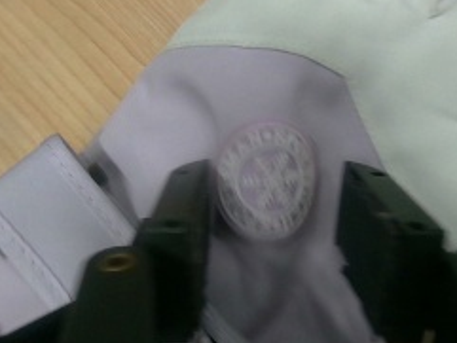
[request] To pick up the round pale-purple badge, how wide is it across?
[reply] approx. 2.1cm
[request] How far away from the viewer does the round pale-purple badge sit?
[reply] approx. 9.5cm
